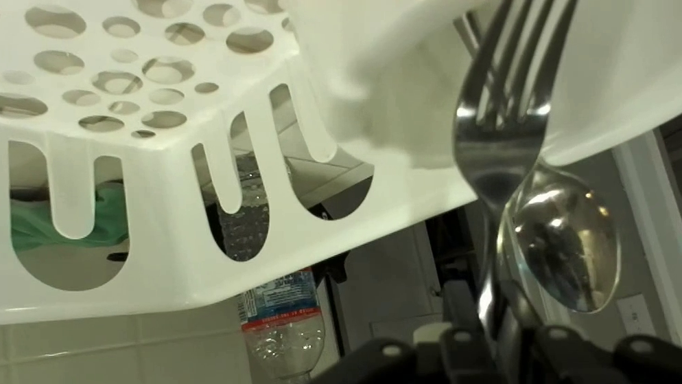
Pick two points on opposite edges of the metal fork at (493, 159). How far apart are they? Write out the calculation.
Physical size ≈ 2.4 cm
Edge pixels: (454, 150), (532, 168)
Size in the image = sqrt((532 - 454)^2 + (168 - 150)^2) = 80 px
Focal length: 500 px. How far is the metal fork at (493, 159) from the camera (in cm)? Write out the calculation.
Depth = focal length * physical size / size in the image = 500 * 2.4 / 80 = 15.0 cm
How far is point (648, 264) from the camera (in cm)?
116.5
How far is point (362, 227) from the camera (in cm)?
24.9
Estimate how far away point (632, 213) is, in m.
1.176
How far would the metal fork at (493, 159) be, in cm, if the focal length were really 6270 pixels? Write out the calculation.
Depth = focal length * physical size / size in the image = 6270 * 2.4 / 80 = 188.1 cm
